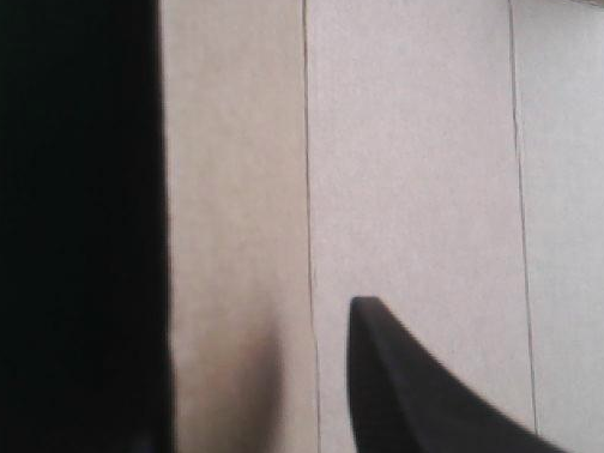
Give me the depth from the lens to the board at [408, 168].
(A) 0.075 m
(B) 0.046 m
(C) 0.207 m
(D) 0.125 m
C

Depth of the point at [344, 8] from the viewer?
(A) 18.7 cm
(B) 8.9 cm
A

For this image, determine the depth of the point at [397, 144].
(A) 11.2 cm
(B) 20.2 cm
B

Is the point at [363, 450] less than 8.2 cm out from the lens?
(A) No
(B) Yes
A

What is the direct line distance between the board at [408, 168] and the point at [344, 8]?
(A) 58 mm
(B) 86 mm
A

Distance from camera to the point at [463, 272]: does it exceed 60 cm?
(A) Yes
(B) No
B

